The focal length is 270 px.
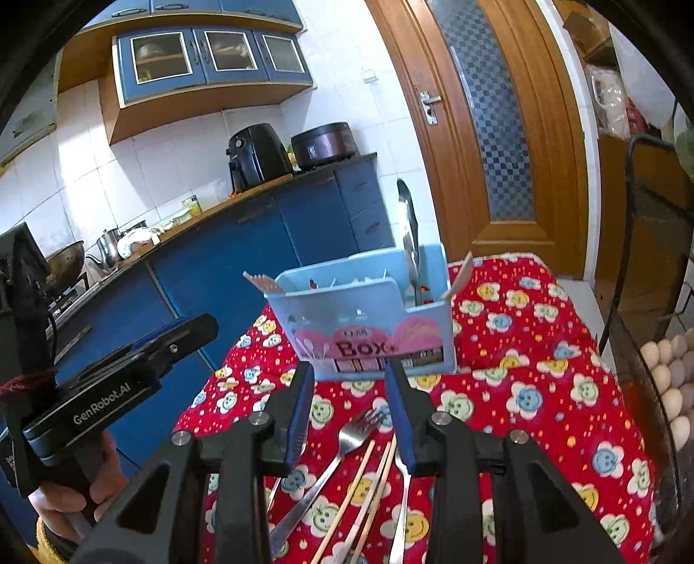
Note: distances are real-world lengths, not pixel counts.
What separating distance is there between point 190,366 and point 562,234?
1655 mm

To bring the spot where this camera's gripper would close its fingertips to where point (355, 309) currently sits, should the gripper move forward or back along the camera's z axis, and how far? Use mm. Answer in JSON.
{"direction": "forward", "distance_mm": 119}

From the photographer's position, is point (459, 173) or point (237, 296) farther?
point (459, 173)

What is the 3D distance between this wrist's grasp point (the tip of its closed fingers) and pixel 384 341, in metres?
0.139

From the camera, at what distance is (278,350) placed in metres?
0.422

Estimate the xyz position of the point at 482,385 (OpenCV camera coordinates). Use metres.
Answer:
(0.137, 0.085, 0.236)

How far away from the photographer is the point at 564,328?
0.258 m

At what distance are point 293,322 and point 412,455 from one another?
23.3 cm

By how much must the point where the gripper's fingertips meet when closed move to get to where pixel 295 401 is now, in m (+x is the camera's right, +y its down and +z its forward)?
(-0.020, -0.001, -0.039)

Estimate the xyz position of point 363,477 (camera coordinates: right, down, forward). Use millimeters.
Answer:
(15, 161, 205)

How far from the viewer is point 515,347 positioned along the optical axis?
27.3 cm

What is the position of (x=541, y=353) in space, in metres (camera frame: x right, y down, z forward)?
(0.231, 0.062, 0.251)

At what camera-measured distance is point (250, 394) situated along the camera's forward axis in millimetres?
337

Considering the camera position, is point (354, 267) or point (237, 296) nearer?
point (354, 267)

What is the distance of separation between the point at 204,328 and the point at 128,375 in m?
0.070

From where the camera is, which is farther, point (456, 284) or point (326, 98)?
point (326, 98)

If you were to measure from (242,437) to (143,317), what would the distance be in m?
0.634

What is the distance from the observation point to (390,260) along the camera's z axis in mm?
284

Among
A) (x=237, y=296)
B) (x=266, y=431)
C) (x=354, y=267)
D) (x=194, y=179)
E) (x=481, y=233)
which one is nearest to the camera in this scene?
(x=266, y=431)

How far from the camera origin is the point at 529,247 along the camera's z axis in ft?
3.771

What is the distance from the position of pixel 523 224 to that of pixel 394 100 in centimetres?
91.7

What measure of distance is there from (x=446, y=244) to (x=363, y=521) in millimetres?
1438

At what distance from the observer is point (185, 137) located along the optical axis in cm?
91.1

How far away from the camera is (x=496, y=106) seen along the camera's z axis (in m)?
0.837

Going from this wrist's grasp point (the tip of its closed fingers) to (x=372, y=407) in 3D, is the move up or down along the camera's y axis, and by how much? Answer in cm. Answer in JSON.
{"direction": "down", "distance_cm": 7.8}

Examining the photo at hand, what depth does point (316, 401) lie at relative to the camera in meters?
0.290

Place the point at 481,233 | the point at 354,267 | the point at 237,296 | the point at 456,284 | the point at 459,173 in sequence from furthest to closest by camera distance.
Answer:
the point at 481,233 > the point at 459,173 > the point at 237,296 > the point at 354,267 > the point at 456,284
